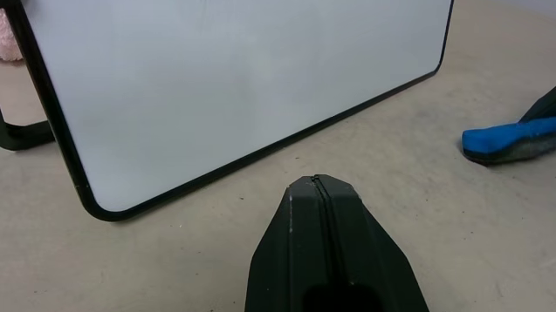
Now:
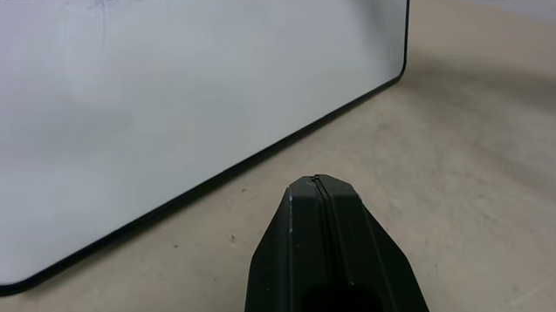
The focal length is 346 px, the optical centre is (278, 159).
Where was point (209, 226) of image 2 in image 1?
[270, 188]
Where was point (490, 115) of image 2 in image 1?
[523, 107]
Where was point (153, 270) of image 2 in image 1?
[226, 219]
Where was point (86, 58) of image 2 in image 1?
[190, 35]
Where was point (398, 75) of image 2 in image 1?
[434, 69]
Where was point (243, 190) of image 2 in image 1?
[298, 161]
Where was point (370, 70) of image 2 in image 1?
[410, 61]
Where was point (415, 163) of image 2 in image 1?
[452, 146]
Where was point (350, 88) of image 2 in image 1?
[391, 77]
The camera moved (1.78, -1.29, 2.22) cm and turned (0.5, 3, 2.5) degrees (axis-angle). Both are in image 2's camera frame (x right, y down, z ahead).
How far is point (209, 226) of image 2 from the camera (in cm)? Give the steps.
Match in image 1: (270, 188)
Lens distortion: small
Corrected for the turn = (270, 188) rotated by (-0.5, -3, -2.5) degrees = (253, 192)
Disparity in x = 253 - 209 = 44 px
Pixels from centre = 253 - 278 = -25 px
Depth = (focal length · move right - pixels from centre · move ahead) / disparity = (346 · 1.78 - (-25) · 2.22) / 44 = (615.88 - (-55.5)) / 44 = 671.38 / 44 = 15.3 cm
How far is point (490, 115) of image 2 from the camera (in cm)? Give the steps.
Match in image 1: (523, 107)
Lens distortion: small
Corrected for the turn = (523, 107) rotated by (-0.5, -3, -2.5) degrees = (494, 102)
Disparity in y = 102 - 115 = -13 px
Pixels from centre = 102 - 159 = -57 px
Depth = (focal length · move down - pixels from centre · move ahead) / disparity = (346 · (-1.29) - (-57) · 2.22) / (-13) = (-446.34 - (-126.54)) / (-13) = -319.8 / (-13) = 24.6 cm
